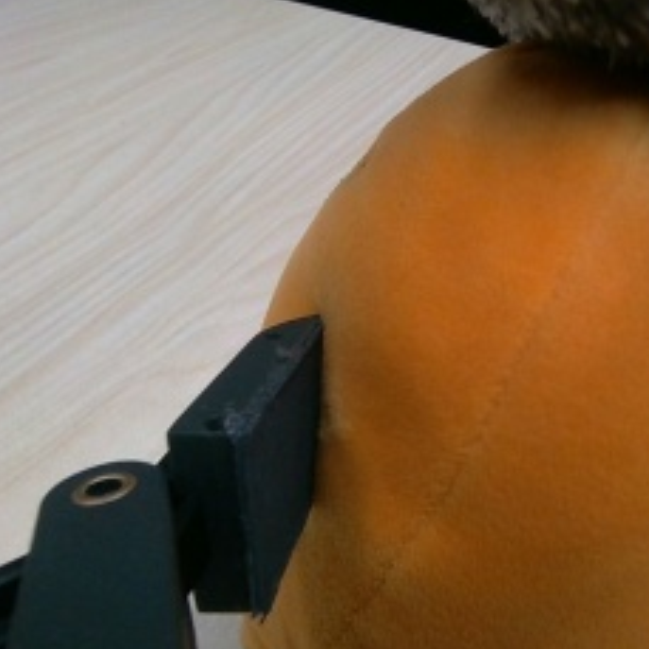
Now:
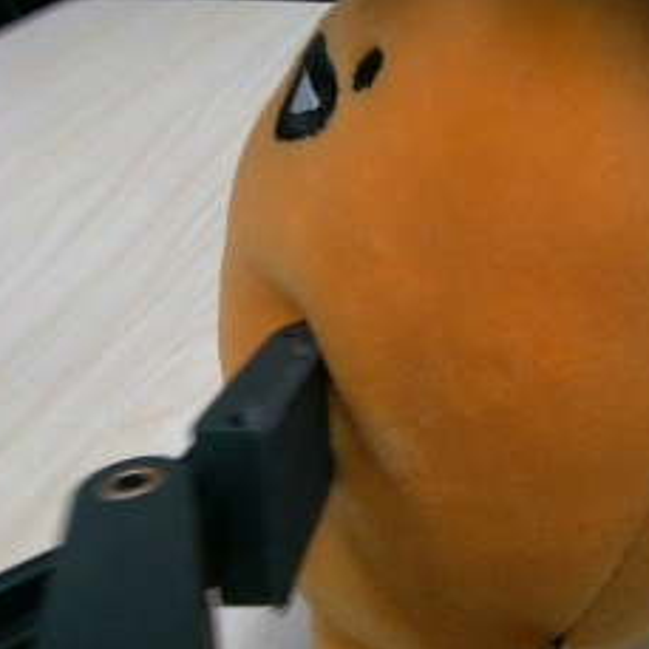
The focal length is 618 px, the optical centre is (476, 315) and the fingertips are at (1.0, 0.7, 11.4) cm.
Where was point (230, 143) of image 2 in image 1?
[267, 130]
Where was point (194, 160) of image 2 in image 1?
[232, 139]
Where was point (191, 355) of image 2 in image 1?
[222, 320]
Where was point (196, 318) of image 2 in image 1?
[230, 286]
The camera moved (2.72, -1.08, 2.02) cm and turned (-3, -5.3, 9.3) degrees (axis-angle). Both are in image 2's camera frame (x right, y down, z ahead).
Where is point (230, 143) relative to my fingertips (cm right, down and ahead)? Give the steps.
In image 1: (267, 130)
Lens distortion: small
Corrected for the turn = (267, 130) rotated by (3, 5.3, -9.3) degrees = (297, 132)
Parallax in x = 297 - 230 = 67 px
Pixels from centre = 297 - 476 = -179 px
Depth = (focal length * move right - pixels from centre * move ahead) / parallax = (618 * 2.72 - (-179) * 2.02) / 67 = (1680.96 - (-361.58)) / 67 = 2042.54 / 67 = 30.5 cm
Right of the camera = (x - centre x) * depth / focal length = (230 - 476) * 30.5 / 618 = -12.1 cm
Down from the camera = (y - centre y) * depth / focal length = (143 - 315) * 30.5 / 618 = -8.5 cm
From the fingertips = (right, down, depth) - fingertips = (-12.1, -8.5, 30.5) - (1.0, 0.7, 11.4) = (-13.1, -9.2, 19.1) cm
Between the fingers? no
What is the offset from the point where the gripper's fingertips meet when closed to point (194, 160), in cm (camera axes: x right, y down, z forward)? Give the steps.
In image 1: (232, 139)
Lens distortion: small
Corrected for the turn = (232, 139) rotated by (3, 5.3, -9.3) degrees = (266, 147)
Parallax in x = 266 - 194 = 72 px
Pixels from centre = 266 - 476 = -210 px
Depth = (focal length * move right - pixels from centre * move ahead) / parallax = (618 * 2.72 - (-210) * 2.02) / 72 = (1680.96 - (-424.2)) / 72 = 2105.16 / 72 = 29.2 cm
Right of the camera ≈ -13.5 cm
Down from the camera ≈ -7.4 cm
From the fingertips = (right, down, depth) - fingertips = (-13.5, -7.4, 29.2) - (1.0, 0.7, 11.4) = (-14.5, -8.1, 17.8) cm
Between the fingers? no
